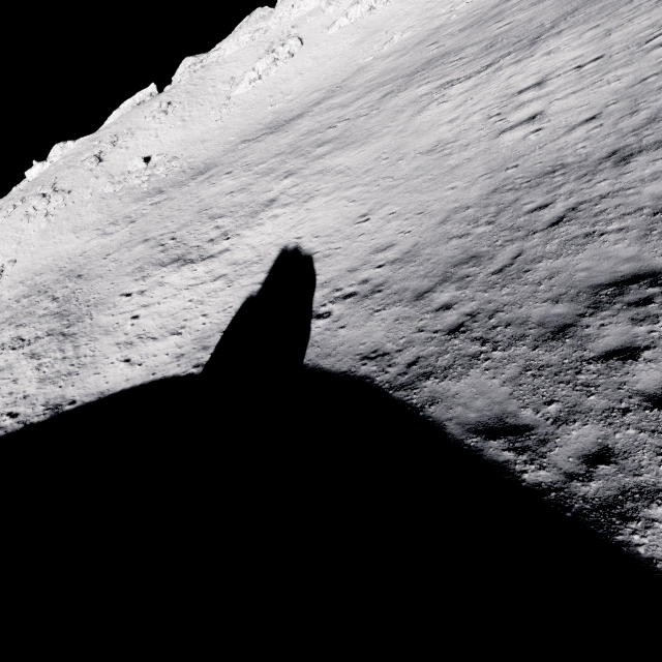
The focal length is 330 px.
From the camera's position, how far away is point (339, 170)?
21.4 metres

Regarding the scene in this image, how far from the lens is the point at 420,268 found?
37.0 ft

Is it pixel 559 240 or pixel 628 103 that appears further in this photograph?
pixel 628 103

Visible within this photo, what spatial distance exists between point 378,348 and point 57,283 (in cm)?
3302

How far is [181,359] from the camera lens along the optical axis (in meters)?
15.3

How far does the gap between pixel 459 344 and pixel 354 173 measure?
15.7 m

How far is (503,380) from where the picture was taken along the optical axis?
6.65 metres

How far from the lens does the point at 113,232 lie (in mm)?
34344

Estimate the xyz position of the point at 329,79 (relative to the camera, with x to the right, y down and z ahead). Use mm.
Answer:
(-195, -31603, 41531)

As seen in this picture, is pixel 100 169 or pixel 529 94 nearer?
pixel 529 94

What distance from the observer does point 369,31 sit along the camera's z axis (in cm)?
4369

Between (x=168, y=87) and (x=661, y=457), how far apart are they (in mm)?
84636

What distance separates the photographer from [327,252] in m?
15.9

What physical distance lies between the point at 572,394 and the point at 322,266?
11.3 metres

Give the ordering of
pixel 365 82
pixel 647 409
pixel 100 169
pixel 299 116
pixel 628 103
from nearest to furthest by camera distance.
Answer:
1. pixel 647 409
2. pixel 628 103
3. pixel 365 82
4. pixel 299 116
5. pixel 100 169

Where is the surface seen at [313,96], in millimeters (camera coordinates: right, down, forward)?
(-2058, -28246, 39906)

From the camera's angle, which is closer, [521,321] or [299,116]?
[521,321]

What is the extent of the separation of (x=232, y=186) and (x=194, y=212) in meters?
3.89

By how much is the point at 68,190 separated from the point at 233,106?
2531 centimetres

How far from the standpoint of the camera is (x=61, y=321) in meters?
23.4

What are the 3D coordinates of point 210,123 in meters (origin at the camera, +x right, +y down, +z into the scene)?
(-16.92, -29.12, 46.47)

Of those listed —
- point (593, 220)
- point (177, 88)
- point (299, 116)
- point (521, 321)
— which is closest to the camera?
point (521, 321)

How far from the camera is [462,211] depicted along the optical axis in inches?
476
